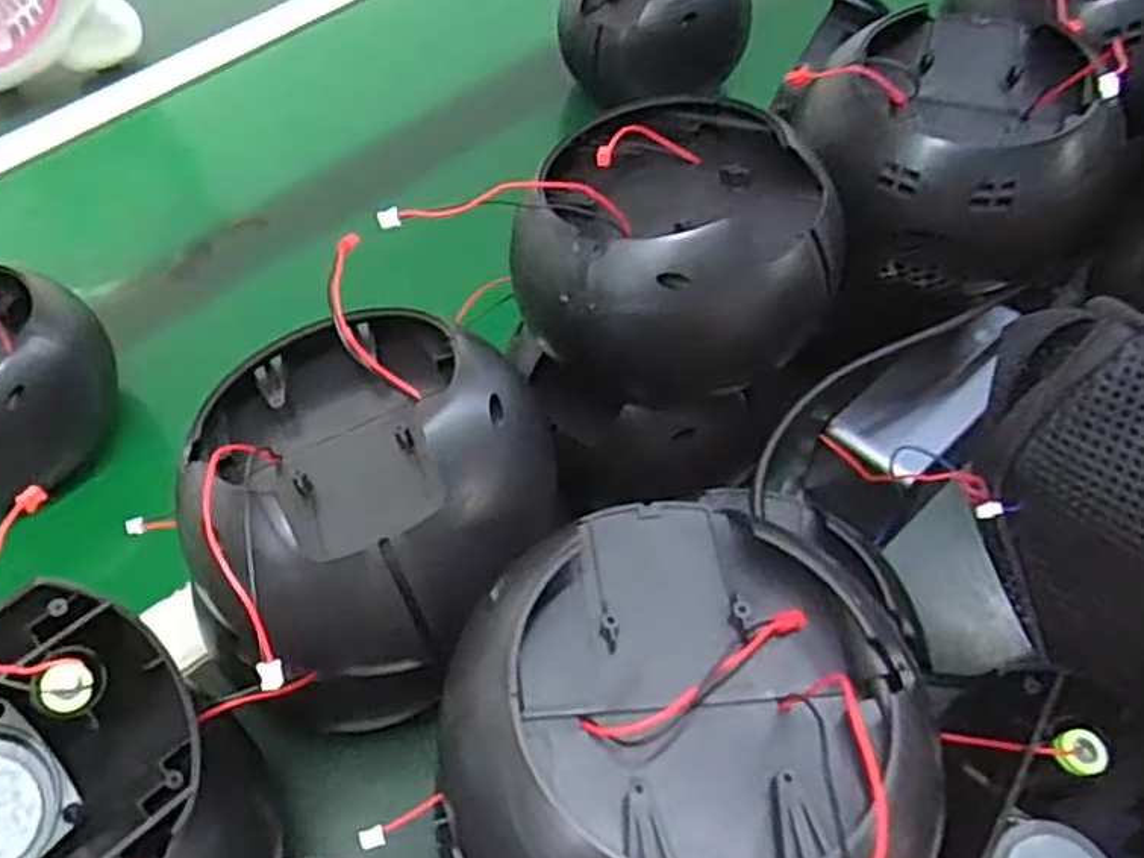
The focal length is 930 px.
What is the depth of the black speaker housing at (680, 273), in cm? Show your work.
Edge pixels: (508, 249), (843, 249)
Real size ≈ 14.3 cm
Apparent size = 843 - 508 = 335 px
Distance from the camera = focal length × real size / apparent size = 930 × 14.3 / 335 = 39.7 cm
